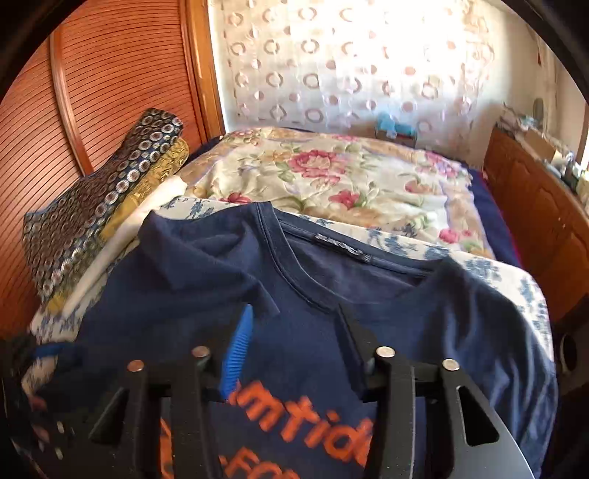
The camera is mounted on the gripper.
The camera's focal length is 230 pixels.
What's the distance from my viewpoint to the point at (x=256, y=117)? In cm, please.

176.5 cm

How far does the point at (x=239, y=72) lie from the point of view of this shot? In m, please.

1.464 m

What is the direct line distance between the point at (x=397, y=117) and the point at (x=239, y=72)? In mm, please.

1356 mm

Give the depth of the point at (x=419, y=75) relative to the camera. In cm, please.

109.5 cm

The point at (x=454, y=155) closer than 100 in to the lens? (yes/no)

yes

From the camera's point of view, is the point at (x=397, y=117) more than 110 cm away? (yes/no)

yes

